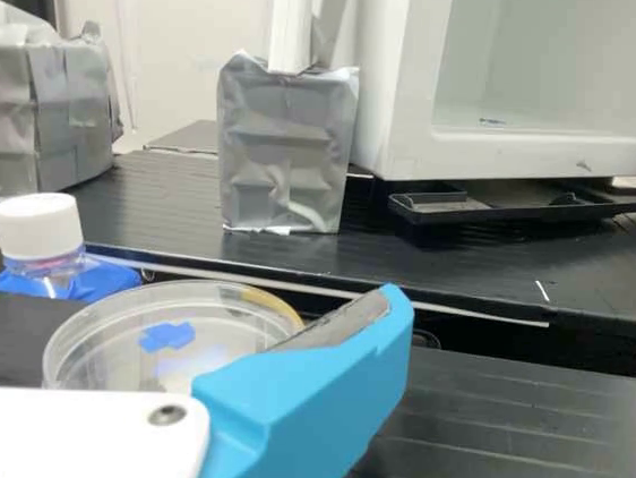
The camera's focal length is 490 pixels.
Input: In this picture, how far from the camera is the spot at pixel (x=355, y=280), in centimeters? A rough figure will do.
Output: 30 centimeters
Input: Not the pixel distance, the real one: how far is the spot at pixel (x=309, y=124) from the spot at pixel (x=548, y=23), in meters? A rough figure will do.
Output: 0.40 meters
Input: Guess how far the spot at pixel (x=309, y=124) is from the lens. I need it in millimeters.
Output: 339 millimeters
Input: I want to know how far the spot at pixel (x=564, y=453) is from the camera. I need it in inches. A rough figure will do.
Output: 7 inches
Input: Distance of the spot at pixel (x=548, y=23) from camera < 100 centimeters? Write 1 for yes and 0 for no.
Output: 1
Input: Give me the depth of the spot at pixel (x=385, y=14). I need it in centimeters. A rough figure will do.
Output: 34 centimeters
